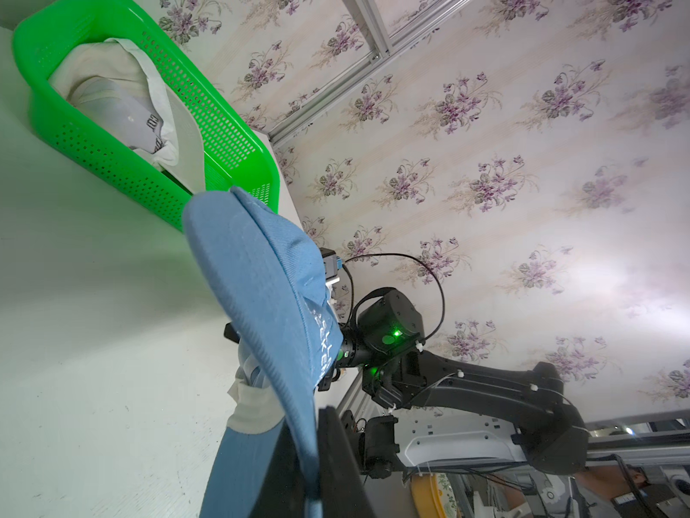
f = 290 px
point x=440, y=255 depth beyond point x=527, y=388 ... 0.429 m.
point x=656, y=235 depth beyond point x=463, y=392 ... 0.305 m.
point x=504, y=252 depth beyond point x=216, y=244 ... 0.733 m.
point x=465, y=275 depth from viewpoint ... 0.839 m.
Euclidean distance point x=527, y=388 to point x=216, y=244 ... 0.472 m.
true distance point x=656, y=235 to point x=465, y=275 ... 0.388 m.
